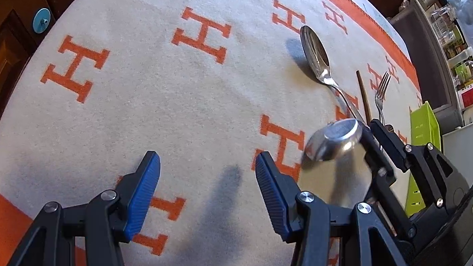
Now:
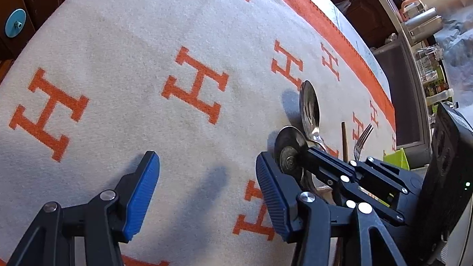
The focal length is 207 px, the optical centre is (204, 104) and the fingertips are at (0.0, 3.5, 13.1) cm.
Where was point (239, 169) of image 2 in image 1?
[251, 103]
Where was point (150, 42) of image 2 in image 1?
[159, 6]
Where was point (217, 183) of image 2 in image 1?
[230, 116]
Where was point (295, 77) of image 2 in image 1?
[298, 28]
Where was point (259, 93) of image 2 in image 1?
[263, 39]
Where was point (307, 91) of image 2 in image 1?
[309, 35]
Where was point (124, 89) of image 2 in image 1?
[140, 41]
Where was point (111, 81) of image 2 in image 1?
[128, 36]
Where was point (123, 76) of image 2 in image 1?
[138, 32]
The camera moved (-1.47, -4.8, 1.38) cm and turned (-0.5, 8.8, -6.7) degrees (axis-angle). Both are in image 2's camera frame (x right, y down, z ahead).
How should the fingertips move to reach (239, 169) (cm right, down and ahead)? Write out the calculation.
Same point in image 1: (251, 103)
Lens distortion: small
Without the rotation = (251, 103) rotated by (0.5, -8.8, 6.7) degrees = (218, 105)
Shift in y = 105 - 169 = -64 px
Pixels from centre = 105 - 104 = 1 px
Depth = (focal length * move down - pixels from centre * move ahead) / shift = (207 * (-4.8) - 1 * 1.38) / (-64) = (-993.6 - 1.38) / (-64) = -994.98 / (-64) = 15.5 cm
Right of the camera ~ 2.7 cm
Down from the camera ~ 5.1 cm
Offset = (right, down, depth) - fingertips = (2.7, 5.1, 15.5) - (0.0, 3.5, 13.1) = (2.7, 1.6, 2.4) cm
Between the fingers? no
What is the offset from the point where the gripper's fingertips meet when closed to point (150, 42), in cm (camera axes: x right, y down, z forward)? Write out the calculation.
Same point in image 1: (159, 6)
Lens distortion: too large to triangulate
Depth ~ 14.6 cm
Right of the camera ~ -4.1 cm
Down from the camera ~ -4.6 cm
Offset = (right, down, depth) - fingertips = (-4.1, -4.6, 14.6) - (0.0, 3.5, 13.1) = (-4.1, -8.1, 1.5) cm
Between the fingers? no
